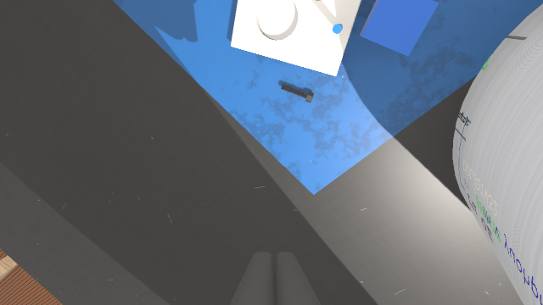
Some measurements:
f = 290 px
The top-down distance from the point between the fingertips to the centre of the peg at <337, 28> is 75 mm.
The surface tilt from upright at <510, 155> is 2 deg.
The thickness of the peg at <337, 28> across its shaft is 5 mm.
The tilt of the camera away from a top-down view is 28 deg.
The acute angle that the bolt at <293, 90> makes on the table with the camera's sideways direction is 18 deg.
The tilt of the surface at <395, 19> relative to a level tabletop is 0 deg.
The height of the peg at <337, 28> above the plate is 31 mm.
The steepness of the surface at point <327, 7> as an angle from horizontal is 0 deg.
